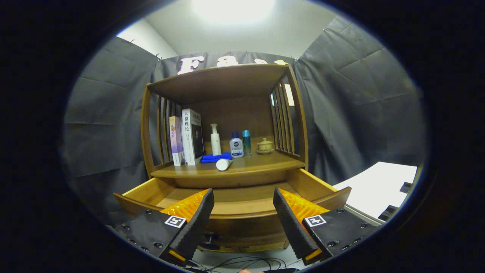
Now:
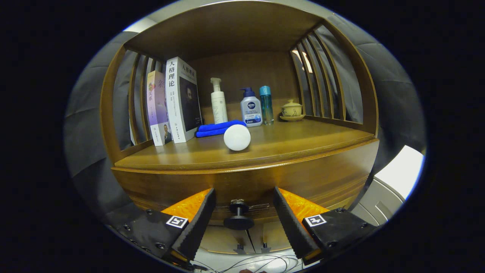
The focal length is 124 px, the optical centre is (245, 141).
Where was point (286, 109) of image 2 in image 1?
[260, 145]
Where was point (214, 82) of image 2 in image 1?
[212, 126]
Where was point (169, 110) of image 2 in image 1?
[184, 144]
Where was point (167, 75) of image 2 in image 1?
[183, 122]
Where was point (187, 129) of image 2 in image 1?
[195, 158]
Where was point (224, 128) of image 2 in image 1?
[218, 158]
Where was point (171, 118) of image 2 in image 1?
[186, 150]
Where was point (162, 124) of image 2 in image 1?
[180, 153]
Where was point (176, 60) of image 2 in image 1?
[188, 111]
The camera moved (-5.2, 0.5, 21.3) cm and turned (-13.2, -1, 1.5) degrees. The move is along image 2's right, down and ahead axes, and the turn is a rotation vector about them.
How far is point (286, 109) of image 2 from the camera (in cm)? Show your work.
Match in image 1: (260, 145)
Lens distortion: too large to triangulate
Depth ≈ 38.2 cm
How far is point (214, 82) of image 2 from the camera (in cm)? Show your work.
Match in image 1: (212, 126)
Lens distortion: too large to triangulate
Depth ≈ 34.3 cm
